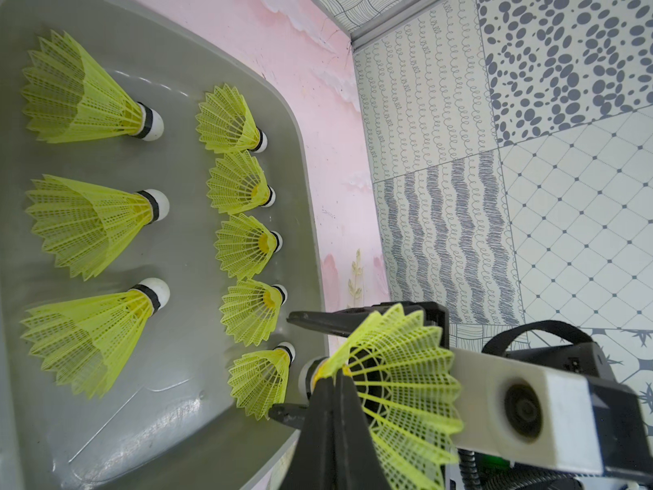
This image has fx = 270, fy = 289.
As for point (145, 326) and point (306, 271), the farther away is point (306, 271).
Measured from the camera, the closer of point (450, 20) and point (603, 464) is point (603, 464).
Point (54, 180) has a depth from the camera of 17.0 centimetres.
The direct distance between point (306, 271) and point (116, 147) works out to 21.4 centimetres.
Seen from the camera, point (290, 50) lies at a depth of 44.3 centimetres.
The scene depth at point (116, 147) is 23.0 centimetres.
The direct distance between point (54, 180) and point (145, 326) works out to 12.1 centimetres.
Point (603, 464) and point (290, 50) sit about 53.0 centimetres from each other.
